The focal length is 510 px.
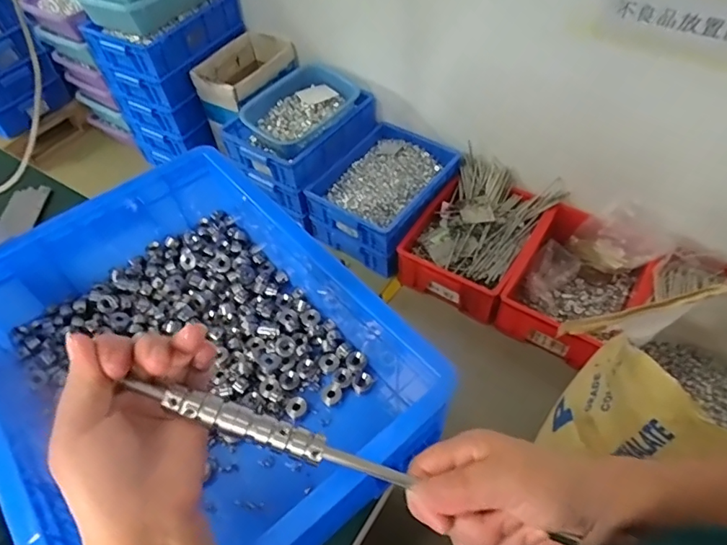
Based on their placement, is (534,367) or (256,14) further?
(256,14)

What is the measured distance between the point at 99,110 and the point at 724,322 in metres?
2.153

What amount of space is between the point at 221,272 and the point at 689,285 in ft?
4.087

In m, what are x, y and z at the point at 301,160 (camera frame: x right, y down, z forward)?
(-0.180, -0.324, 1.466)

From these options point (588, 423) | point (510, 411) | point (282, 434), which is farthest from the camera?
point (510, 411)

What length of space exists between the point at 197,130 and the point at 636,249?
1.454 meters

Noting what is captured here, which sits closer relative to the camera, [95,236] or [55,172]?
[95,236]

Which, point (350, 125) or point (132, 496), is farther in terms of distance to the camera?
point (350, 125)

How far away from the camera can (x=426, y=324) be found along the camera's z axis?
1536mm

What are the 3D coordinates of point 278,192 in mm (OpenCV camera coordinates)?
(-265, -249, 1589)

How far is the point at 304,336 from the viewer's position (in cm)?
52.2

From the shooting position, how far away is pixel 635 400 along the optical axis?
718 millimetres

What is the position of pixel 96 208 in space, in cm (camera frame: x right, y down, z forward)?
(-28.7, -6.9, 54.7)

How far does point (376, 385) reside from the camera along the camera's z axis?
492 mm

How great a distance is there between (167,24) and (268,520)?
1621mm

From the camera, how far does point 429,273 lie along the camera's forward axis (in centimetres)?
141.1

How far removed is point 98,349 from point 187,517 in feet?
0.347

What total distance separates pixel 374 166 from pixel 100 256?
1.162m

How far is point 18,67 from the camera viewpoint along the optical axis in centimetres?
184.1

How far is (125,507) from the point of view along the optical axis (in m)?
0.265

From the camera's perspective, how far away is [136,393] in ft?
0.995

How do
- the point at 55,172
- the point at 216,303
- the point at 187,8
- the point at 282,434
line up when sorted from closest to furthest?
1. the point at 282,434
2. the point at 216,303
3. the point at 187,8
4. the point at 55,172

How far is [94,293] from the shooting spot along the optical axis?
0.546 m
